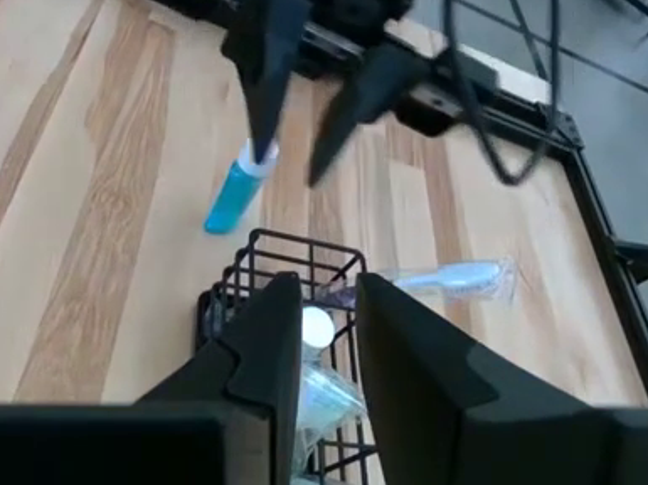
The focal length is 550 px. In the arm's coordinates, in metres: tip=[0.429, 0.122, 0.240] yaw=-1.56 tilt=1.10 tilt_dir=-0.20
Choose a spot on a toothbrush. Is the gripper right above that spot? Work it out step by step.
Toothbrush: pixel (455, 278)
Spot straight below the gripper: below the image
Offset right in the image ≈ 0.133 m
Offset up in the image ≈ 0.096 m
Image right, in the arm's axes = (cos(yaw), sin(yaw)) = (cos(-1.56), sin(-1.56)) = (0.011, -1.000)
Image up, in the arm's axes = (-sin(yaw), cos(yaw)) = (1.000, 0.011)
Move = offset right * image right + offset up * image up = 0.133 * (0.011, -1.000) + 0.096 * (1.000, 0.011) = (0.097, -0.132) m
Target = tip + move = (0.429, 0.122) + (0.097, -0.132) = (0.526, -0.010) m
Length of the move = sqrt(0.097^2 + (-0.132)^2) = 0.164 m
Lined up (within 0.02 m)? 0.164 >= 0.02, so no
